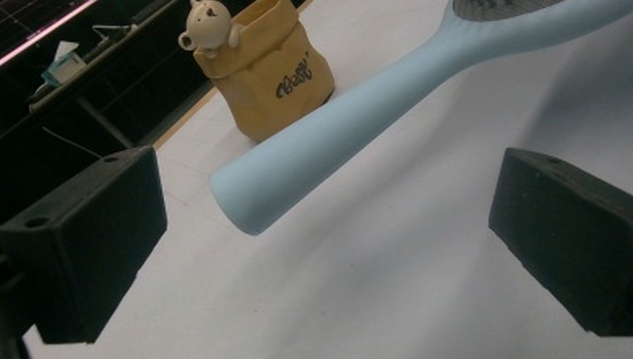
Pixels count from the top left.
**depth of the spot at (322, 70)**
0.259 meters

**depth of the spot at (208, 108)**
0.405 meters

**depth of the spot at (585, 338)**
0.098 meters

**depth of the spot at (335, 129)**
0.122 meters

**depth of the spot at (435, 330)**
0.118 meters

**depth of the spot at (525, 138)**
0.155 meters

